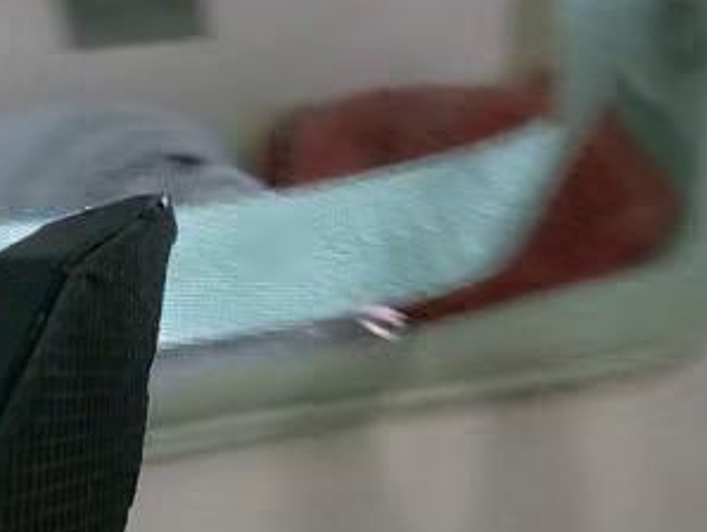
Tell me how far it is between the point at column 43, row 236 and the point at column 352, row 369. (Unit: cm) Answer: Somewhere around 11.6 centimetres.
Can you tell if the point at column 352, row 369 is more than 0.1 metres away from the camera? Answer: yes
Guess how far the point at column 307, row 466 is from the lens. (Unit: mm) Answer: Estimated at 184 millimetres.
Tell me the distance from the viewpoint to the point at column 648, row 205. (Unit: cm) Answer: Around 20.7 centimetres.
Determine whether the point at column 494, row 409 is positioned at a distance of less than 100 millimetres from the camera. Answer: no
